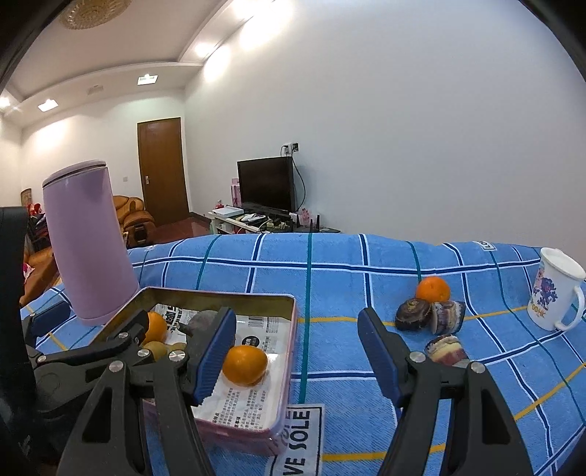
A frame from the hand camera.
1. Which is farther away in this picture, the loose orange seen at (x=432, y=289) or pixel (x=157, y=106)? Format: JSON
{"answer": "pixel (x=157, y=106)"}
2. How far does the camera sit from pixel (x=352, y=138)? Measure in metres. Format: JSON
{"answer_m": 1.303}
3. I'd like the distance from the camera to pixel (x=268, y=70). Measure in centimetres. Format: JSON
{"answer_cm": 159.4}
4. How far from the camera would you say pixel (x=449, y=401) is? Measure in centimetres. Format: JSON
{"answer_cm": 12.9}
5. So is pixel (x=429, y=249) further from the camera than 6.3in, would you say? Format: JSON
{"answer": true}
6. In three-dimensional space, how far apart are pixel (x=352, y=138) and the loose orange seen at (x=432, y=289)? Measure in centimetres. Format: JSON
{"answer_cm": 134.2}
